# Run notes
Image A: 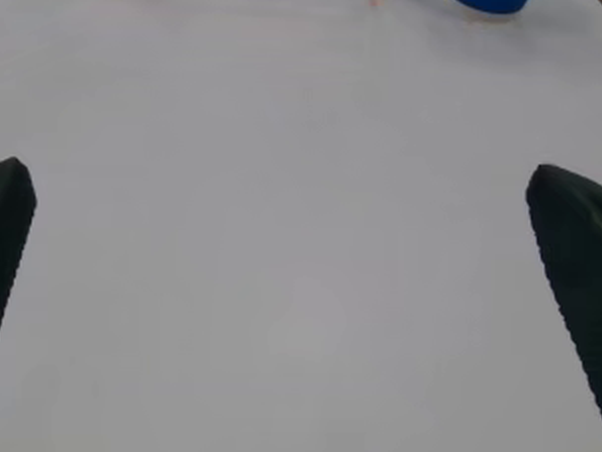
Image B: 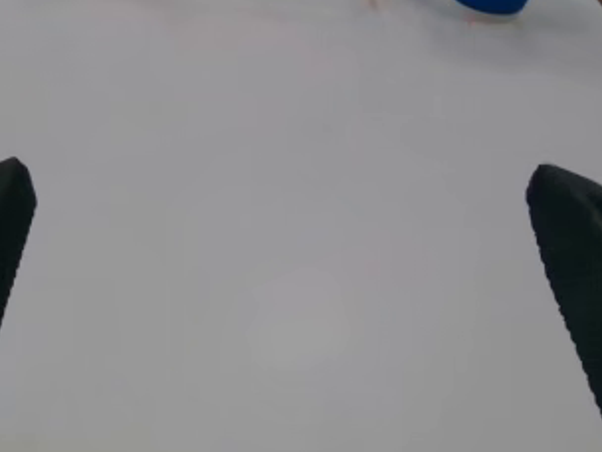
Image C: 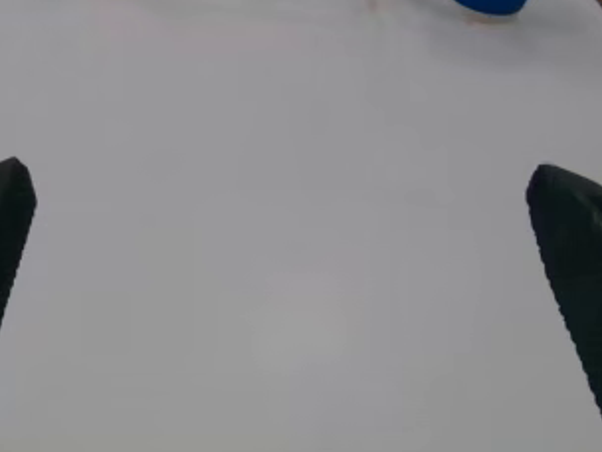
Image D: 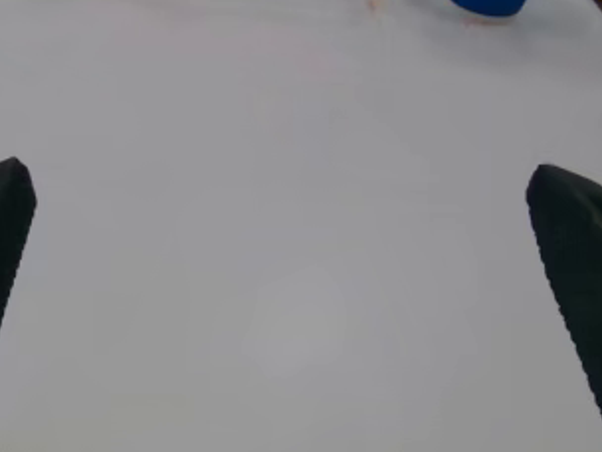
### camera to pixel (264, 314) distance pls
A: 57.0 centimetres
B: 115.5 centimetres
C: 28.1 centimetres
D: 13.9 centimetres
C

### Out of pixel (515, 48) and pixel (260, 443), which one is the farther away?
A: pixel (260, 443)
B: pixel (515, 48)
B

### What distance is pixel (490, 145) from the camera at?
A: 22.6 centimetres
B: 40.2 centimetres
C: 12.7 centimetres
B

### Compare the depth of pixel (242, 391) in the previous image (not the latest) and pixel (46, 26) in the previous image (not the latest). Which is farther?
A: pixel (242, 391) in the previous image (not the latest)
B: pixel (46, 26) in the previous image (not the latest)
B

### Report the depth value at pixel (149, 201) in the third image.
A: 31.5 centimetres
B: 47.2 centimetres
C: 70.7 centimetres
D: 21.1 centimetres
A

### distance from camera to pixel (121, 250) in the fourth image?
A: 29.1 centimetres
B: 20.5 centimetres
A

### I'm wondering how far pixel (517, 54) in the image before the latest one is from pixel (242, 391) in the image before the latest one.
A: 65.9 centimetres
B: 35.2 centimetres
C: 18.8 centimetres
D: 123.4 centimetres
B

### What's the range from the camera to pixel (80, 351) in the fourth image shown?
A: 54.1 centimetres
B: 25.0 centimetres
B

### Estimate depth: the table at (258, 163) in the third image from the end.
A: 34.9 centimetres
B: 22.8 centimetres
A

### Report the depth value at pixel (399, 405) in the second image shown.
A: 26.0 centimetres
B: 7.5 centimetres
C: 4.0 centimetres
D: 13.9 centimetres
A

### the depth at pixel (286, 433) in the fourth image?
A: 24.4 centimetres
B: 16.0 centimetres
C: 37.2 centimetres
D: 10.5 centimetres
A

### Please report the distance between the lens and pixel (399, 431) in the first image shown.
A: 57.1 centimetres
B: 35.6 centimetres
B

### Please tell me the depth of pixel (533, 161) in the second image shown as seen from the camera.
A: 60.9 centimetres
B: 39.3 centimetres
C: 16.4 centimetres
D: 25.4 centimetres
B

